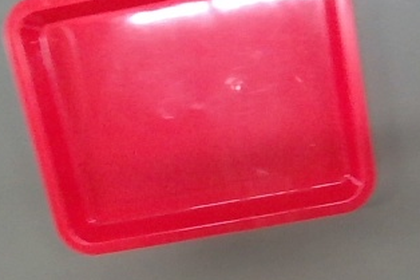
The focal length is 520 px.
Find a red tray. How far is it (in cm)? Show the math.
Position in the image: (196, 100)
Edges: (30, 128), (361, 72)
Apparent size = sqrt((361 - 30)^2 + (128 - 72)^2) = 336 px
Real size: about 33.4 cm
Distance from the camera = focal length * real size / apparent size = 520 * 33.4 / 336 = 51.7 cm
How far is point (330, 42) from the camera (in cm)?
52.1
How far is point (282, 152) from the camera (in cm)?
54.6
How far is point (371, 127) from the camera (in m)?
0.54
